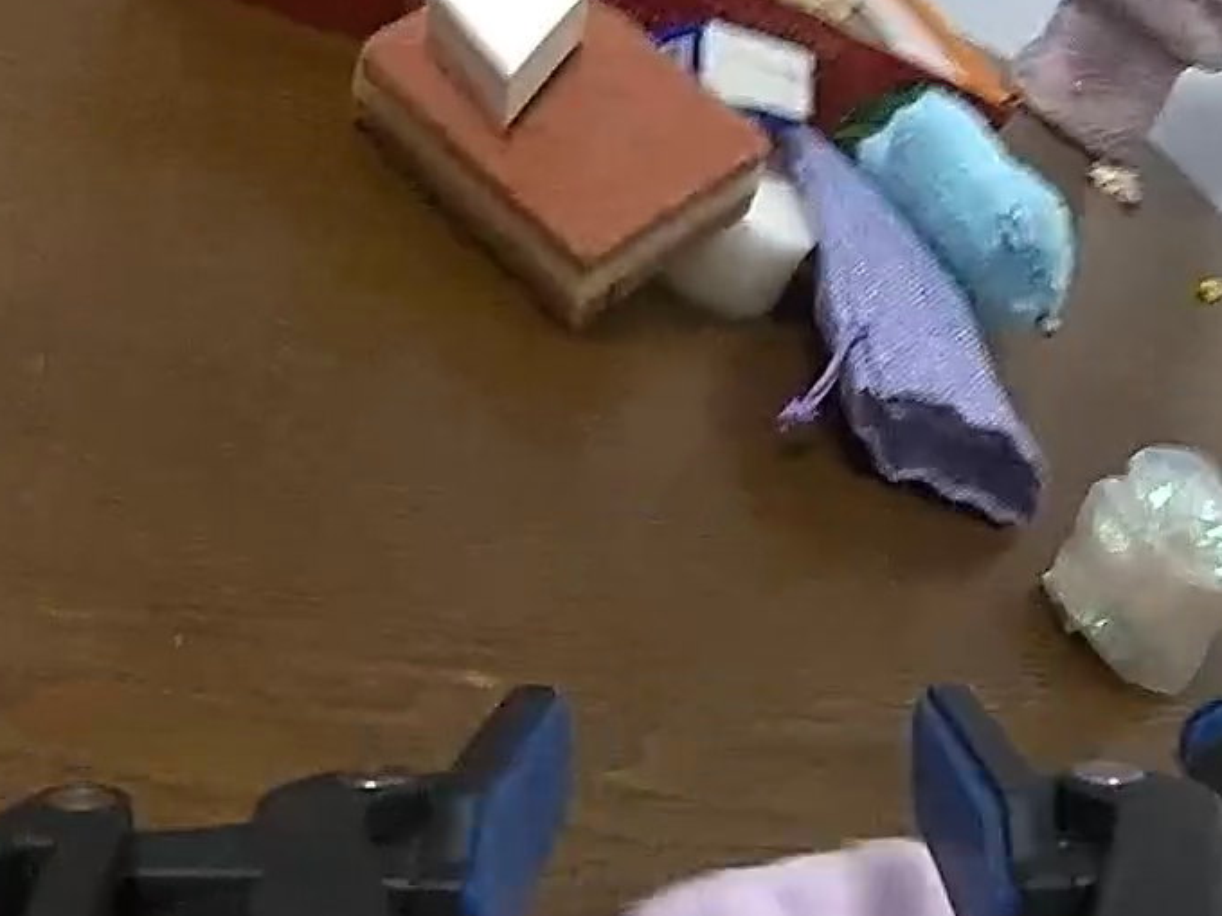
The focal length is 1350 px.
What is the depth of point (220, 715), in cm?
20.3
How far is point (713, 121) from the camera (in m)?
0.37
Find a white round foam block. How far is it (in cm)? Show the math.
Location: (738, 270)
Opposite edges: (700, 307), (802, 206)
Size in pixels = sqrt((802 - 700)^2 + (307 - 206)^2) = 144 px
Physical size: about 4.5 cm
Depth = focal length * physical size / size in pixels = 1350 * 4.5 / 144 = 42.2 cm
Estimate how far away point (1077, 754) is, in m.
0.33
